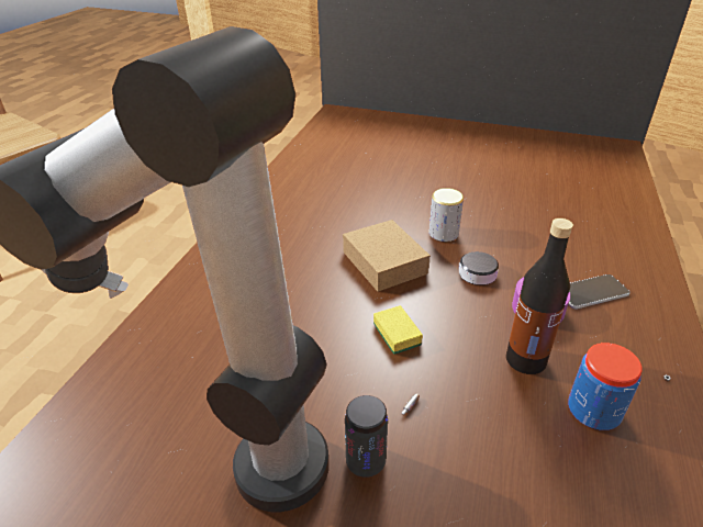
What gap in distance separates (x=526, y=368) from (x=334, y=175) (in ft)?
2.78

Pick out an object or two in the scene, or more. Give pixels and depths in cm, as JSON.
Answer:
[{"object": "sponge", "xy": [398, 329], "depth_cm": 101.2}, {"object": "can", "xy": [478, 268], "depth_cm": 114.9}, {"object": "bottle", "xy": [540, 304], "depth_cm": 85.6}, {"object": "jar", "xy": [604, 385], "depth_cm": 79.9}]

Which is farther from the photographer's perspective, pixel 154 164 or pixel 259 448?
pixel 259 448

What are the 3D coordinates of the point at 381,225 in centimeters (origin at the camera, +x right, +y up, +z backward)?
(7.2, 8.9, -125.6)

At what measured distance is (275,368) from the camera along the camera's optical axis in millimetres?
634

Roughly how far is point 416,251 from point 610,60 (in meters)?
1.02

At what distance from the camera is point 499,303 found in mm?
1109

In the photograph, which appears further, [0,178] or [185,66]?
[0,178]

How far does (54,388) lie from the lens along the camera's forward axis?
68.26 inches

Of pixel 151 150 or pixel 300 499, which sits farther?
pixel 300 499

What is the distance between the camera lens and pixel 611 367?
0.81 meters

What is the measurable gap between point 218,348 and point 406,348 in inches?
13.93

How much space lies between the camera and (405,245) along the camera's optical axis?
1191mm

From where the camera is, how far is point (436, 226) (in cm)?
127.0

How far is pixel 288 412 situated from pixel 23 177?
1.212 feet

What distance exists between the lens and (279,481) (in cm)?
76.5

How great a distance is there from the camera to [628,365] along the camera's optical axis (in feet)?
2.65

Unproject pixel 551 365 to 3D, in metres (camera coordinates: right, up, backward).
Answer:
(0.371, -0.188, -0.971)
